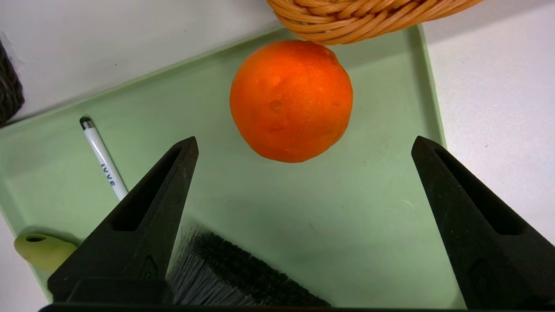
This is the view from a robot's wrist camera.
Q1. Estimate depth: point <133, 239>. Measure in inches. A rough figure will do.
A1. 3 inches

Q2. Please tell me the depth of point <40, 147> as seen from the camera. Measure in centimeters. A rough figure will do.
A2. 25 centimeters

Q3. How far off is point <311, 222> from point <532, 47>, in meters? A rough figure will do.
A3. 0.20 meters

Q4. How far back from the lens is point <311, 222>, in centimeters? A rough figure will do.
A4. 23 centimeters

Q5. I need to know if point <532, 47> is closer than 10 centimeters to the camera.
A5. nope

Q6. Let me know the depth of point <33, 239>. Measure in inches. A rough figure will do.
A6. 10 inches

